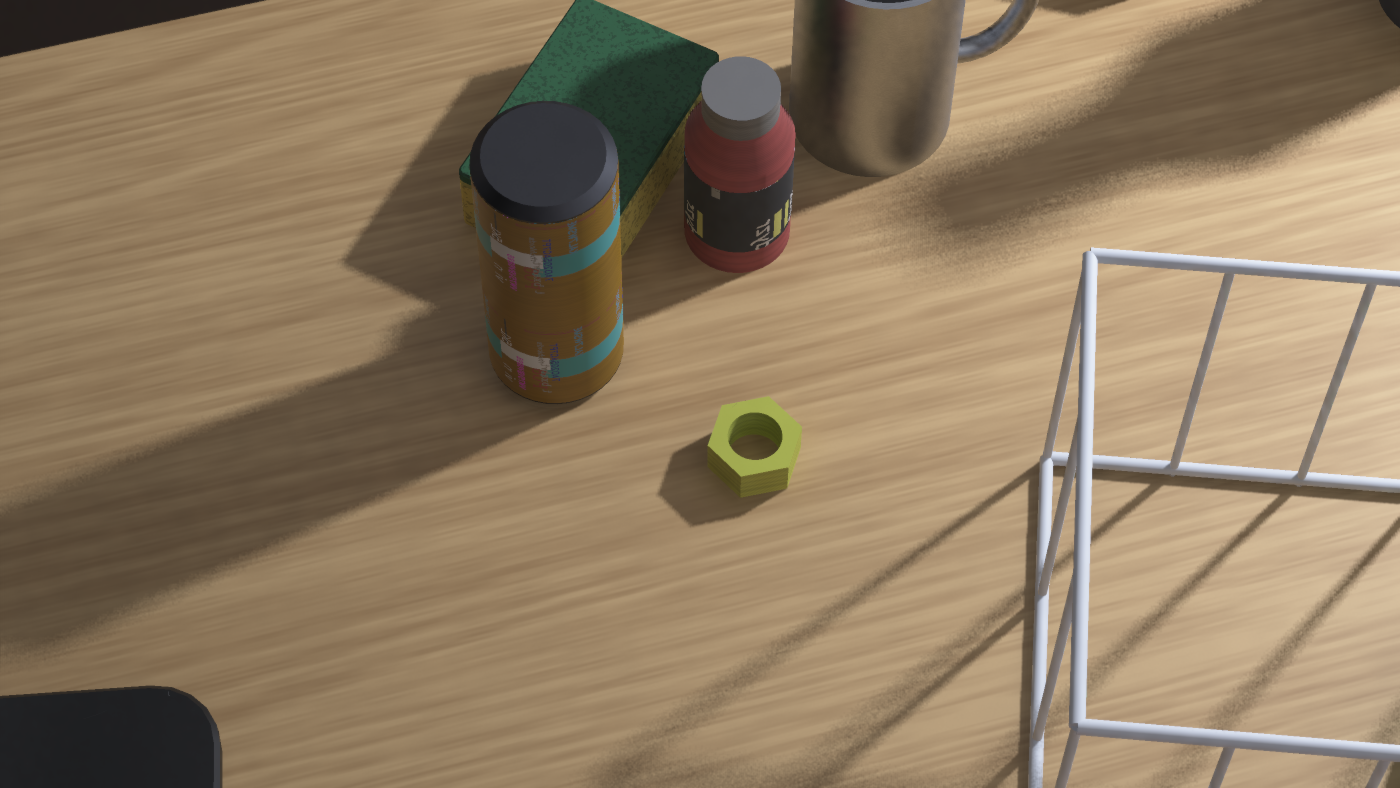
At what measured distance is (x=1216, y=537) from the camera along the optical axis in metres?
1.138

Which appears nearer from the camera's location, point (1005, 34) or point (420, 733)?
point (420, 733)

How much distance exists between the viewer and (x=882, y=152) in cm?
120.7

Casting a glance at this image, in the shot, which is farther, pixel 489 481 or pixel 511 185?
pixel 489 481

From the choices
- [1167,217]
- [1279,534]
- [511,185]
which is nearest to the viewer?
[511,185]

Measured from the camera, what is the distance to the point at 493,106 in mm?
1239

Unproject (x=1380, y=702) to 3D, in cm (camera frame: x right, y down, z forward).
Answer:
(25.1, 11.4, 110.3)

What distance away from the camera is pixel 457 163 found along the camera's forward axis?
1224 mm

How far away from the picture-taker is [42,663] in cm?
110.8

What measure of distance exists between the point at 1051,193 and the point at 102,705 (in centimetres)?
43.0

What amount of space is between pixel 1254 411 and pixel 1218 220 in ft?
0.295

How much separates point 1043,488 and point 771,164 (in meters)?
0.161

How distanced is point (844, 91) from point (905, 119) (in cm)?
3.0

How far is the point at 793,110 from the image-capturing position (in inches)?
48.16

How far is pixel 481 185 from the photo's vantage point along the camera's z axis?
1059 millimetres

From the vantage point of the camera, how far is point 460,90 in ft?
4.078

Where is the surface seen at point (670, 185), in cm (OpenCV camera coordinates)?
(-1.2, -8.5, 121.9)
